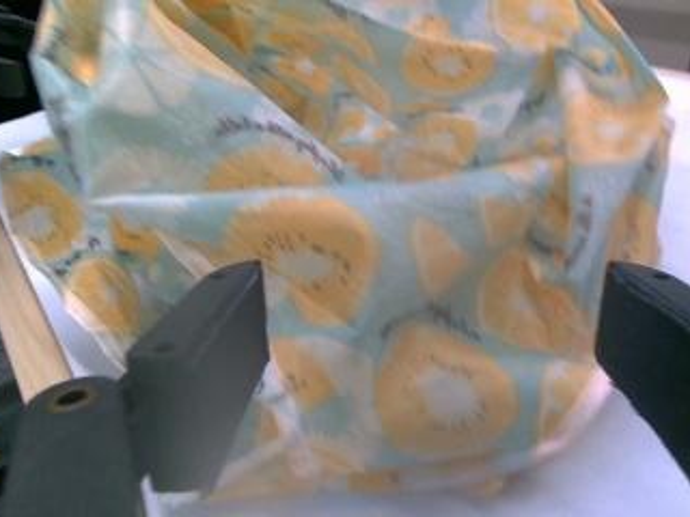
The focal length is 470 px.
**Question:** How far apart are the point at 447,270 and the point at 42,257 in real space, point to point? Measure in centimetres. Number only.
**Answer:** 21.7

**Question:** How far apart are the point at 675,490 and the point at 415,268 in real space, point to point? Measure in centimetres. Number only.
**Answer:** 12.9

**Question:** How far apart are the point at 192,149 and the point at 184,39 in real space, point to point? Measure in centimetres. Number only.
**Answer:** 4.7

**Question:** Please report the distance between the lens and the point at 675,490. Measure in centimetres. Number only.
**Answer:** 15.9

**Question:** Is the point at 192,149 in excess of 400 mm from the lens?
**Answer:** No.

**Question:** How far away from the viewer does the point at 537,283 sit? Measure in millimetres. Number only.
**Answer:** 182

